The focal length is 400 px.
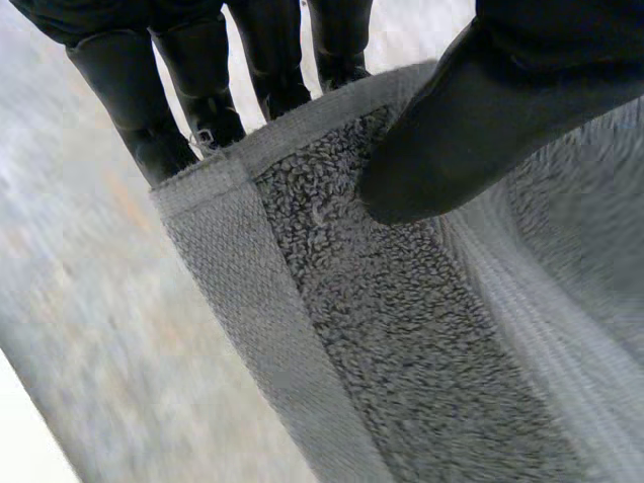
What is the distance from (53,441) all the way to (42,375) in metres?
0.08

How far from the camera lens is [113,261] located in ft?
1.72

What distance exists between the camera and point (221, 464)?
49.9 centimetres

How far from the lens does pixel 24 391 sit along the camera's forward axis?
18.83 inches

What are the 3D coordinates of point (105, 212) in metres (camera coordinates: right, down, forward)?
(-0.292, -0.040, 0.536)

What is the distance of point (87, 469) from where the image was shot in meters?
0.48

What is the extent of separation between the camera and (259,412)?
1.699ft

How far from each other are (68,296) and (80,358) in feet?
0.27

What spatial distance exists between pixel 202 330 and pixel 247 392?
101 mm

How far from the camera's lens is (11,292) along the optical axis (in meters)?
0.50

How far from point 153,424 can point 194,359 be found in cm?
9.2

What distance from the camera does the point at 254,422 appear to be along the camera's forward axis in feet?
1.69

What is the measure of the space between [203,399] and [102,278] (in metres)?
0.20

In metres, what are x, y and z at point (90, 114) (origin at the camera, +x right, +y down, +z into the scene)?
(-0.325, -0.178, 0.557)

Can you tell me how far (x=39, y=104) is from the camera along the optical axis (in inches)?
21.50

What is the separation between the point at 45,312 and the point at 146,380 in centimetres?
15.5

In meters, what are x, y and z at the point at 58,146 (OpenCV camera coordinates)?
(-0.361, -0.130, 0.541)

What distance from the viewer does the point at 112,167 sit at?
1.800 ft
